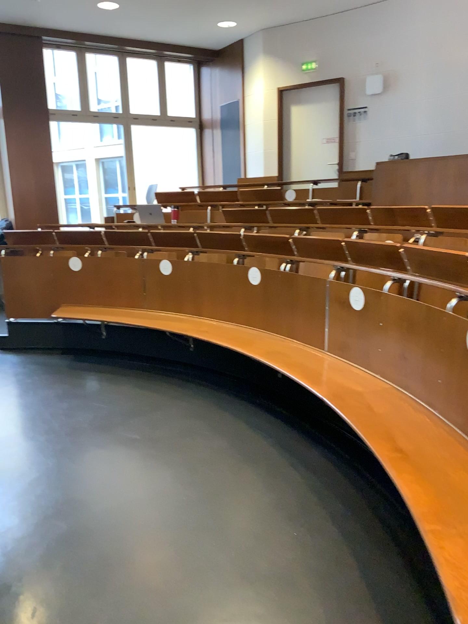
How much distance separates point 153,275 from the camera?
4926 millimetres

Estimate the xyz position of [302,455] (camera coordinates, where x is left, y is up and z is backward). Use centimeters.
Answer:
(-42, -91, -312)

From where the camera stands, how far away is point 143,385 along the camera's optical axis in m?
4.37

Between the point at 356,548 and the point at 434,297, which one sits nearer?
the point at 356,548

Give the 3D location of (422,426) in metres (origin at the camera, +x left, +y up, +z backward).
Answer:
(-0.86, -0.56, -2.38)

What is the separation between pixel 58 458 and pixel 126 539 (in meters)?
0.98

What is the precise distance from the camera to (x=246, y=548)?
2.31 metres

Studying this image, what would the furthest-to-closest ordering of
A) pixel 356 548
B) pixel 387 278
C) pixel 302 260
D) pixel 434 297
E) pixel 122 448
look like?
pixel 302 260 > pixel 122 448 > pixel 387 278 > pixel 434 297 > pixel 356 548

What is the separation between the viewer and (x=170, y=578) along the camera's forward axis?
214 centimetres

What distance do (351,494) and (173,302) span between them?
2629mm

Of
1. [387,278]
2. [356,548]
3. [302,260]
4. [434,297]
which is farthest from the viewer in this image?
[302,260]

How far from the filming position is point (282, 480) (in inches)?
112

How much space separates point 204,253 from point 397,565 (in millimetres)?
2997

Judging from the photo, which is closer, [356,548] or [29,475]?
[356,548]

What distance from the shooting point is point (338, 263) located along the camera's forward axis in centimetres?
340

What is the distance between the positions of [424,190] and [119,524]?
3733mm

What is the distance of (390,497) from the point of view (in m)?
2.63

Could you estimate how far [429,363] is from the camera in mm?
2549

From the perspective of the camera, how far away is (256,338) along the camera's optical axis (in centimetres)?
383

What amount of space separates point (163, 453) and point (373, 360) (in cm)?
139

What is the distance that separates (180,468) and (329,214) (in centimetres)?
276

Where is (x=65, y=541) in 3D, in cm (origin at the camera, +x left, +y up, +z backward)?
(77, -109, -239)

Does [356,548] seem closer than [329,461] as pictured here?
Yes
